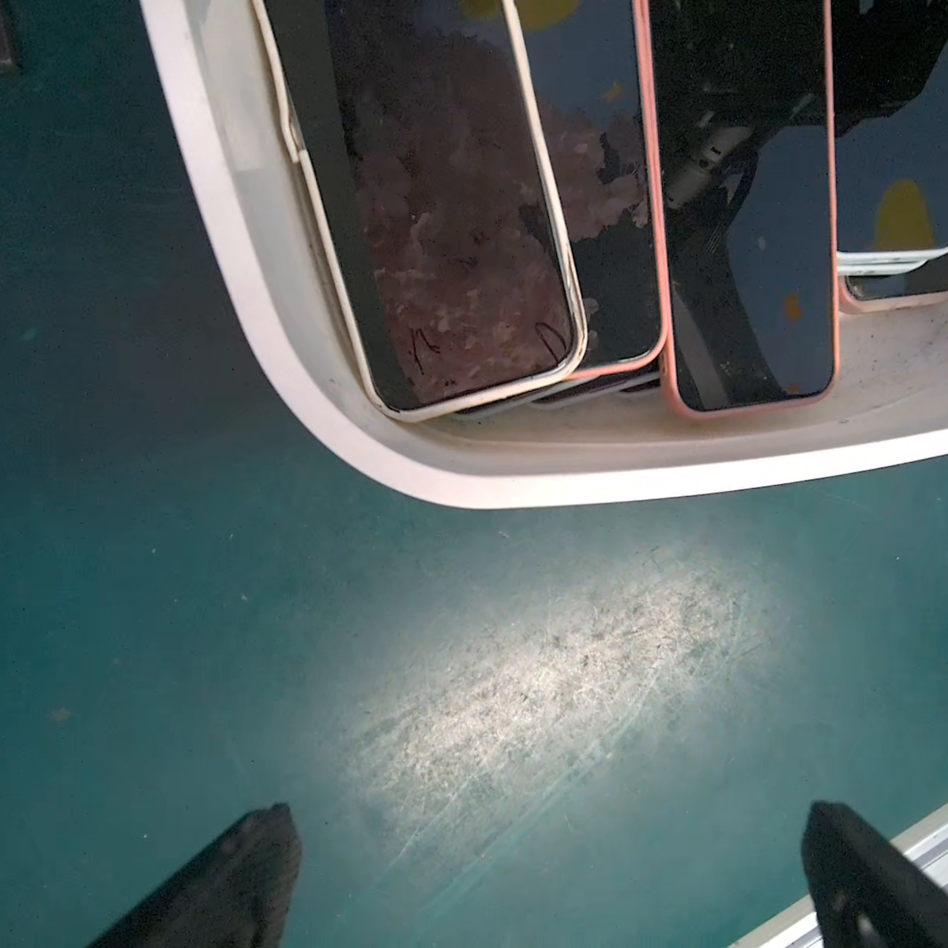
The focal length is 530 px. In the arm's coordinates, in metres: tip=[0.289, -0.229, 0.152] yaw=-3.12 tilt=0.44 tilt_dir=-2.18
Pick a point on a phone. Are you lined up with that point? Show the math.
Phone: at (738, 57)
Spot straight below the gripper: (465, 598)
Gap right in the image ≈ 0.094 m
Gap up in the image ≈ 0.189 m
Image right, in the arm's axes = (cos(yaw), sin(yaw)) = (cos(-3.12), sin(-3.12)) = (-1.000, -0.022)
Image up, in the arm's axes = (-sin(yaw), cos(yaw)) = (0.022, -1.000)
Move = gap right × image right + gap up × image up = 0.094 × (-1.000, -0.022) + 0.189 × (0.022, -1.000) = (-0.090, -0.191) m
Goal = tip + move = (0.289, -0.229) + (-0.090, -0.191) = (0.199, -0.420) m
Distance to move = √((-0.090)² + (-0.191)²) = 0.211 m
Lined up (within 0.02 m)? 0.211 ≥ 0.02, so no
